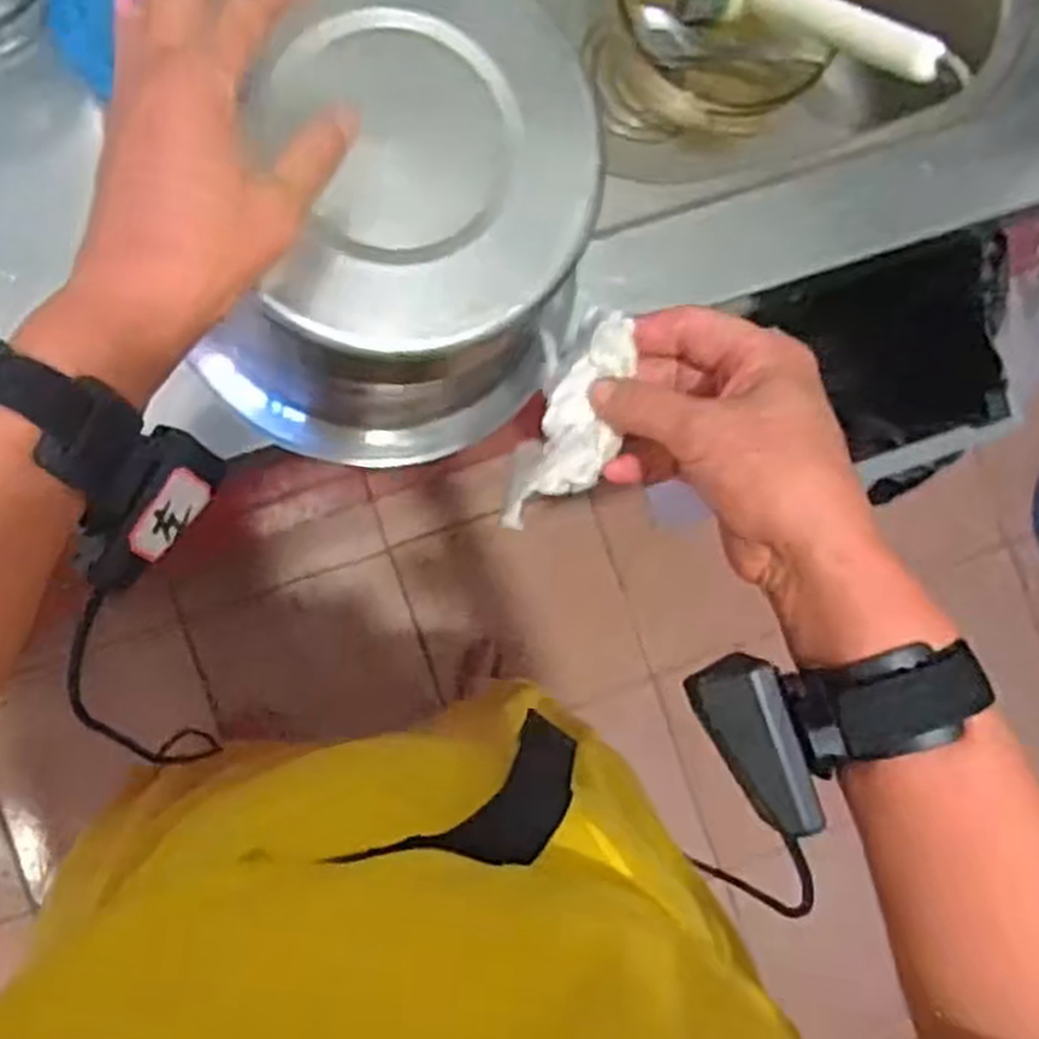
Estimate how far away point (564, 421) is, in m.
0.403
